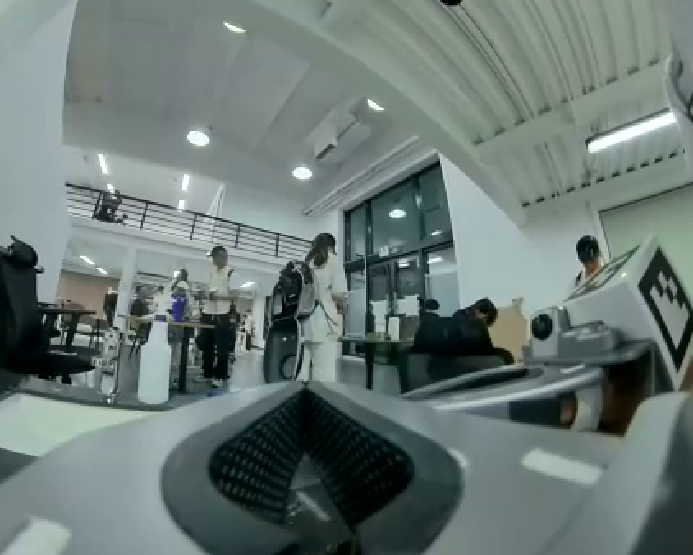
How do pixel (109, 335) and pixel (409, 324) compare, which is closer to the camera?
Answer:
pixel (109, 335)
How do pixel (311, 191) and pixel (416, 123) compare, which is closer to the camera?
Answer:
pixel (416, 123)
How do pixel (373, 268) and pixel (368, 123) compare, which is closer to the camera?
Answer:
pixel (368, 123)
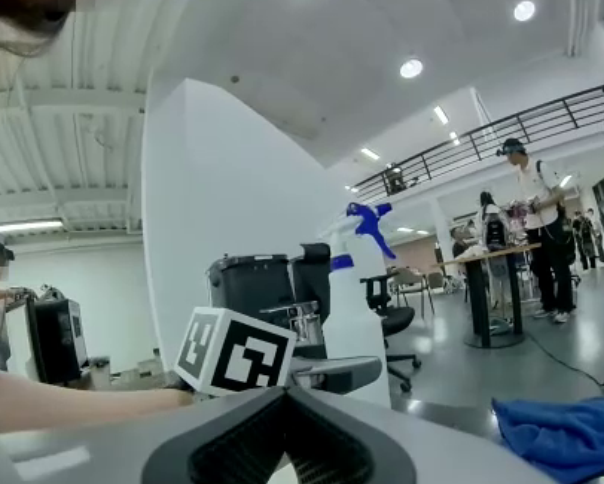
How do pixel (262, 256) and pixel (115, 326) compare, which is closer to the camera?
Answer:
pixel (262, 256)
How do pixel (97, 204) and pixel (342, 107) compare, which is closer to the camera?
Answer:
pixel (97, 204)
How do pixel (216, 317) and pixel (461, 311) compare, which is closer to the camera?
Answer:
pixel (216, 317)
